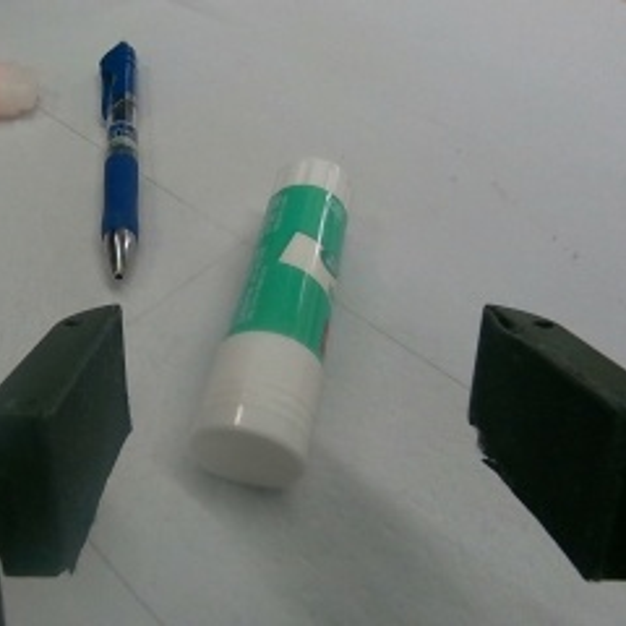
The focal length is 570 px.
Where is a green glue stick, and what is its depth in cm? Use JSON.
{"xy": [251, 431], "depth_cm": 11.3}
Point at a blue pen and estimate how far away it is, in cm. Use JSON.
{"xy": [118, 61], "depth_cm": 24.1}
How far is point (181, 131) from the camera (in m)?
0.224
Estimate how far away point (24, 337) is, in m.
0.158
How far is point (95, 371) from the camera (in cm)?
8.2
